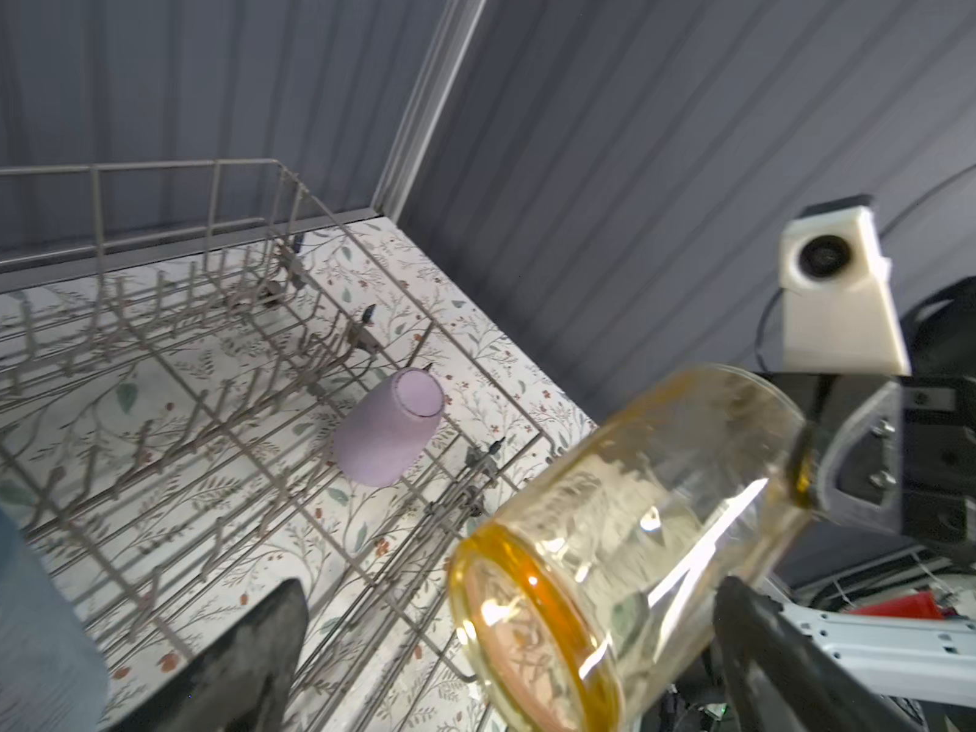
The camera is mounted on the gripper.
Operator: Do you know how wide the lavender tumbler located at [385, 433] is?
Robot: Something like 2.6 inches.
Operator: Looking at this picture, how long is the lavender tumbler located at [385, 433]?
Robot: close to 4.7 inches
